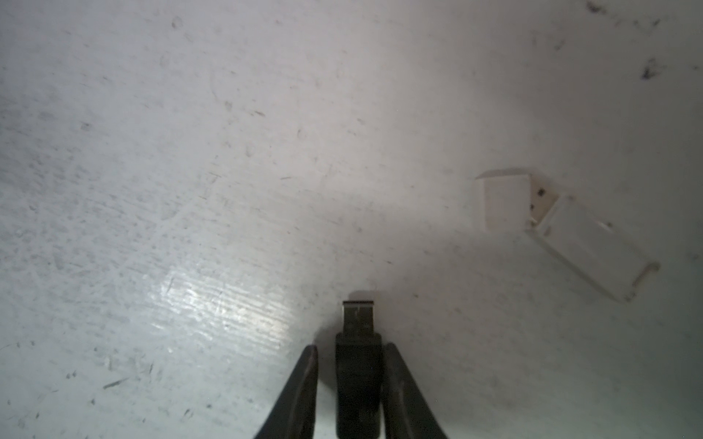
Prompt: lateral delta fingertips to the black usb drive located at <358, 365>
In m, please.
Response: 0.003 meters right.

